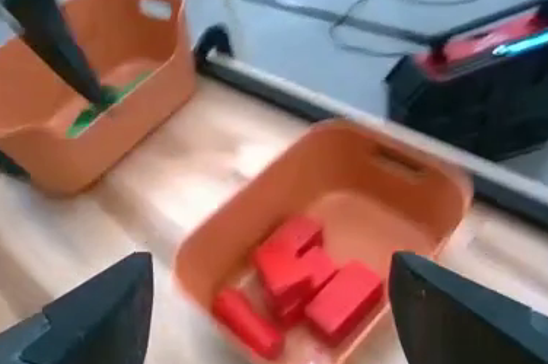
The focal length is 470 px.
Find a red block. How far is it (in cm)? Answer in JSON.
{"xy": [349, 297], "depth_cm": 35.6}
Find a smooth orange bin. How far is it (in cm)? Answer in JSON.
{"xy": [386, 197], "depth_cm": 42.5}
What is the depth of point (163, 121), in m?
0.58
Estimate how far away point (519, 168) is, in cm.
143.2
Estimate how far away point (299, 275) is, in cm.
36.5
